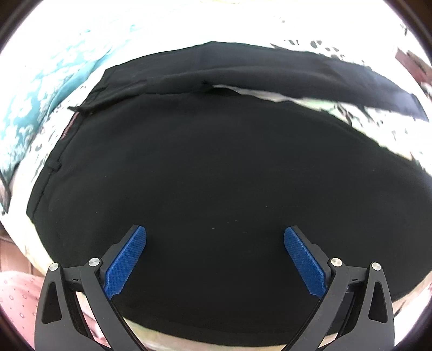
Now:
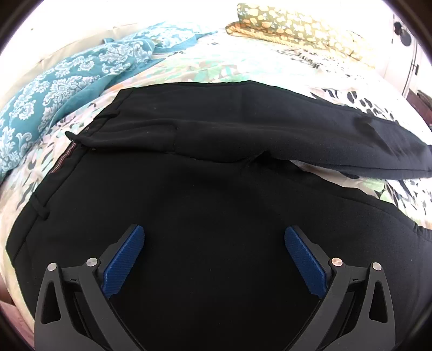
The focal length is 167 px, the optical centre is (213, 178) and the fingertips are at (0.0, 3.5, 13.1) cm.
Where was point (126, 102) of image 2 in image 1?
[112, 76]
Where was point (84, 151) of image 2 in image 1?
[84, 117]
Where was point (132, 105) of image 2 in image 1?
[117, 78]
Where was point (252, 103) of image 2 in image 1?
[211, 57]
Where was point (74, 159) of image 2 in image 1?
[76, 125]
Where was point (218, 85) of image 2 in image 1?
[184, 50]
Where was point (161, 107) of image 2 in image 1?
[139, 74]
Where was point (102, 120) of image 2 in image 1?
[94, 94]
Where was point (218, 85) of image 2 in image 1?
[184, 49]
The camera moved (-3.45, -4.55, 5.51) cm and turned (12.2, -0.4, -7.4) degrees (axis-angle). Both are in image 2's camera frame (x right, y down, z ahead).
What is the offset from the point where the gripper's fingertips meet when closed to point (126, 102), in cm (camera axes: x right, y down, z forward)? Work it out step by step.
Same point in image 1: (112, 76)
Lens distortion: too large to triangulate
Depth by eye ~ 21.9 cm
Right of the camera ~ -13.9 cm
Down from the camera ~ -12.1 cm
Offset = (right, down, depth) - fingertips = (-13.9, -12.1, 21.9) - (0.0, 3.5, 13.1) = (-13.9, -15.6, 8.8) cm
Would closing now pinch that exact spot? no
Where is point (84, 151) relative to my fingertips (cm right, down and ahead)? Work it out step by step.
Same point in image 1: (84, 117)
Lens distortion: too large to triangulate
Depth by eye ~ 15.2 cm
Right of the camera ~ -15.3 cm
Down from the camera ~ -3.2 cm
Offset = (right, down, depth) - fingertips = (-15.3, -3.2, 15.2) - (0.0, 3.5, 13.1) = (-15.3, -6.7, 2.1) cm
Would closing now pinch that exact spot? no
